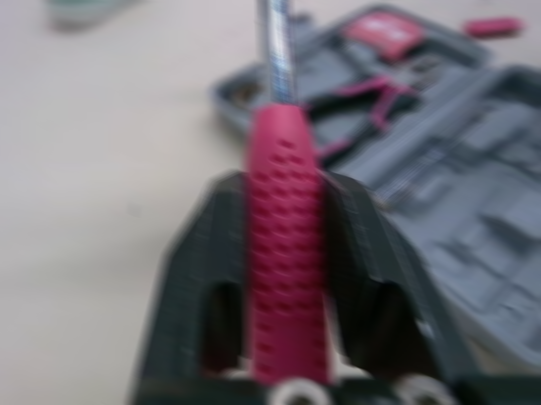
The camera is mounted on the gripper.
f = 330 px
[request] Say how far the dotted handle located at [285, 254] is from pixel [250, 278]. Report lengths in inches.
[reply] 0.4 inches
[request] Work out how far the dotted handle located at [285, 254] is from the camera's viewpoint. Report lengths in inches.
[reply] 3.2 inches
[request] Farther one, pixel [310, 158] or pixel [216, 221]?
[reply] pixel [310, 158]
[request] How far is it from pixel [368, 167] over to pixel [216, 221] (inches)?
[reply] 6.3 inches
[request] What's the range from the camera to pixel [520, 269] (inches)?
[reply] 6.4 inches
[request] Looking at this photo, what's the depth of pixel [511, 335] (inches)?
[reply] 5.5 inches
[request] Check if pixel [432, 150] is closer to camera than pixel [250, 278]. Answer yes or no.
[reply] no
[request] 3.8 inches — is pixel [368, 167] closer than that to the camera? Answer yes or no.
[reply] no
